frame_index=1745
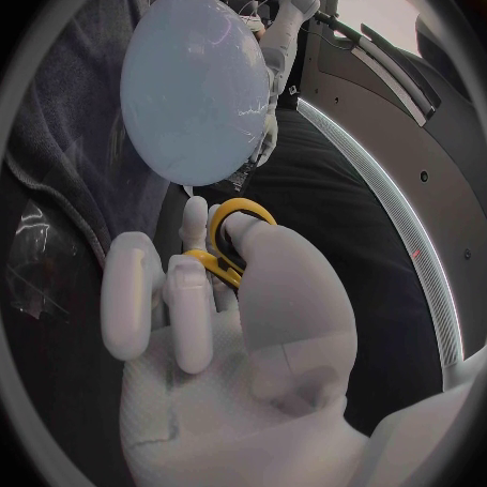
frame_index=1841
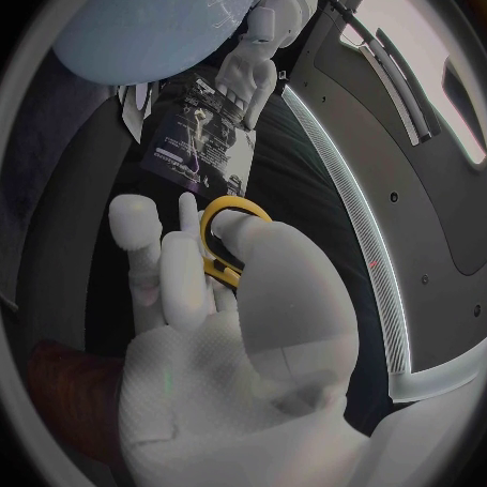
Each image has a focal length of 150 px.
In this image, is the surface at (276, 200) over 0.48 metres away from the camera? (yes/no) yes
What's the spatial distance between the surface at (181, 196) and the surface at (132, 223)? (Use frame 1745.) 0.230 metres
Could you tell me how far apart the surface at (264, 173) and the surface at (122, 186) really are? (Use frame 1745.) 1.013 metres
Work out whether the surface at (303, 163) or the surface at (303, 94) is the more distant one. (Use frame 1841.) the surface at (303, 94)
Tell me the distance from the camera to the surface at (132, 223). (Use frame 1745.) 0.144 metres
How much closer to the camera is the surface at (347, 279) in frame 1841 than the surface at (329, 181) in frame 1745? 0.181 metres
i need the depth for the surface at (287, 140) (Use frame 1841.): 1.265 metres
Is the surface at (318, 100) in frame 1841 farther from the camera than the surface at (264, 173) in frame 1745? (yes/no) yes
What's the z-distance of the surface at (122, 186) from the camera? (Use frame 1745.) 0.125 metres
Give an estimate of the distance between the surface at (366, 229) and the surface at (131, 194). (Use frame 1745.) 1.339 metres
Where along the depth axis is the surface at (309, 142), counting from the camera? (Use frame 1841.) 1.565 metres
